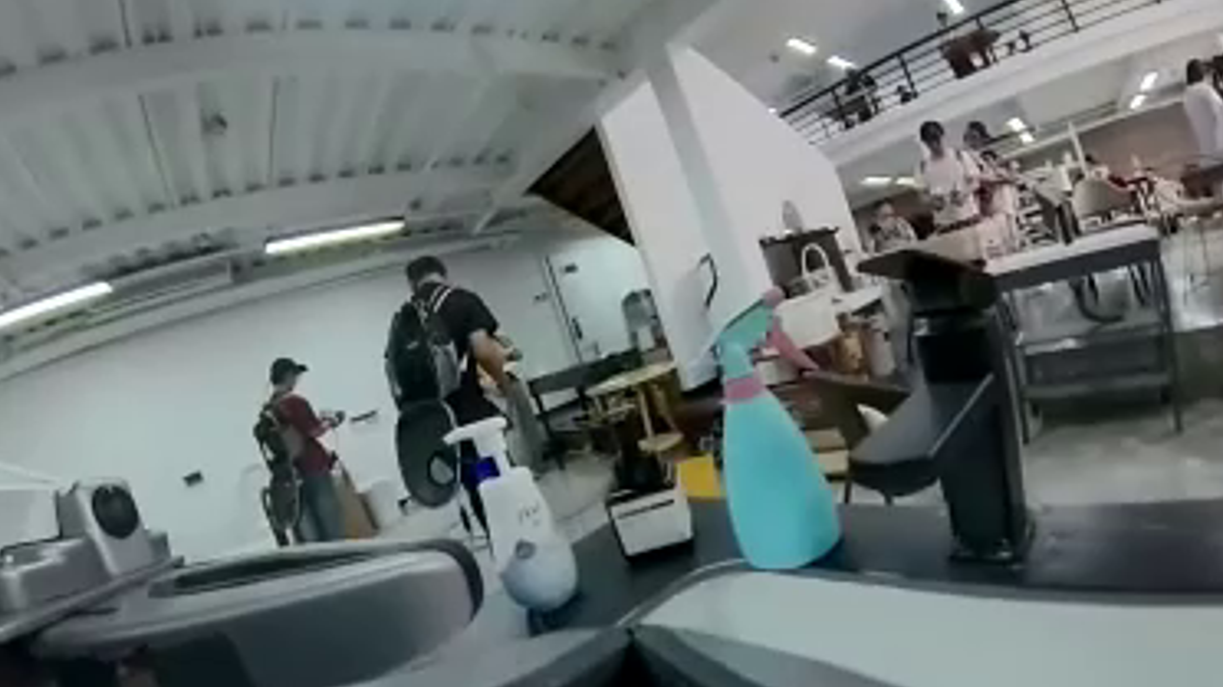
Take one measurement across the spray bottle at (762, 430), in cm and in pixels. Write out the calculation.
True size ≈ 20.8 cm
Endpoints: (735, 318), (797, 567)
Size in the image = √((797 − 735)² + (567 − 318)²) = 257 px
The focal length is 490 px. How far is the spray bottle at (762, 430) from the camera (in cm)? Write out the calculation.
Depth = focal length × true size / size in the image = 490 × 20.8 / 257 = 39.7 cm
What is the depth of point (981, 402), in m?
0.24
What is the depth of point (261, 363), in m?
4.07
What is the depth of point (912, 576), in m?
0.30
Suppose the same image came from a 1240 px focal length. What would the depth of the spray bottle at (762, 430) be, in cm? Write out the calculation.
Depth = focal length × true size / size in the image = 1240 × 20.8 / 257 = 100.4 cm
